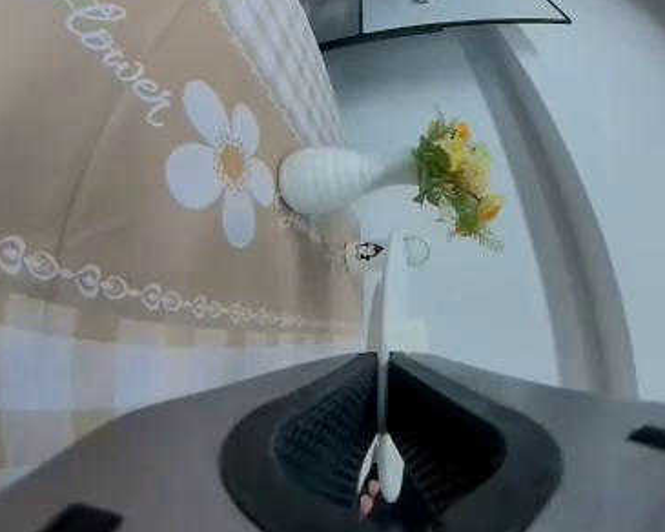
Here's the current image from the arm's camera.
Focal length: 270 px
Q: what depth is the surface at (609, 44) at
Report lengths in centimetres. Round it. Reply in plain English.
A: It's about 69 centimetres away.
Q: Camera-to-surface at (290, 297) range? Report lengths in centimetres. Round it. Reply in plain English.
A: Close to 40 centimetres.
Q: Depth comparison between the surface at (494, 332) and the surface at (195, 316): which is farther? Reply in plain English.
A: My answer is the surface at (494, 332).
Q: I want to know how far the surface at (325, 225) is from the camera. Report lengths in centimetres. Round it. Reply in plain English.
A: Roughly 57 centimetres.
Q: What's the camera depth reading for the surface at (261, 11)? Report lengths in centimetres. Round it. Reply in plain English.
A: 33 centimetres, roughly.
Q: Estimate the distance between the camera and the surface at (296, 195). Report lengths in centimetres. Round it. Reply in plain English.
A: Maybe 39 centimetres.
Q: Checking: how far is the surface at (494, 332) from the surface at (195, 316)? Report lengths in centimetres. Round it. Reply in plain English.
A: About 80 centimetres.
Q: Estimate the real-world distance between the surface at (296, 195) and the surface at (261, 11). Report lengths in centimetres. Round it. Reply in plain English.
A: Somewhere around 31 centimetres.
